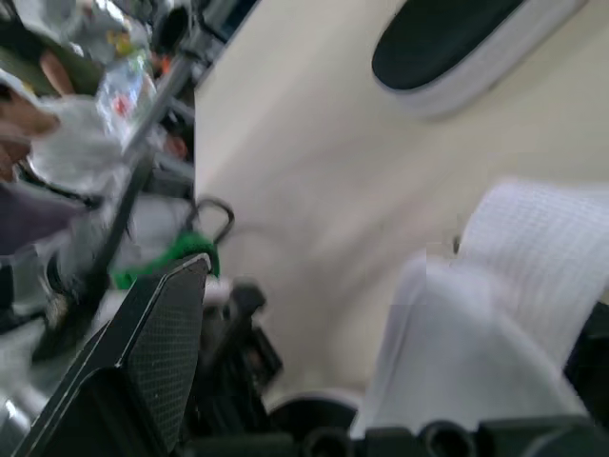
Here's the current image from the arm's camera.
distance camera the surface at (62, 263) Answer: Around 25.9 cm
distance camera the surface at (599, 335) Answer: Around 6.3 cm
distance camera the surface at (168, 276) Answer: Around 7.9 cm
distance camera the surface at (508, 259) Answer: Around 7.8 cm
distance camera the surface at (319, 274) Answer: Around 22.6 cm
